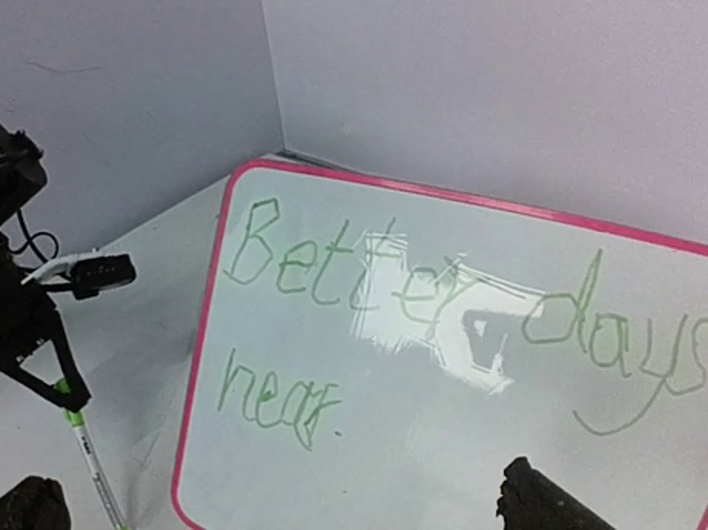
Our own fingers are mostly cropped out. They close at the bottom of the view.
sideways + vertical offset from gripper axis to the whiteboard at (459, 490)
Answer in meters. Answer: To line the gripper up with the whiteboard at (459, 490) in its own frame, it should move 0.10m to the right and 0.16m down.
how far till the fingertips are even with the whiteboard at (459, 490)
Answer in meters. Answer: For the fingertips to be even with the whiteboard at (459, 490), the arm must advance 0.12m.
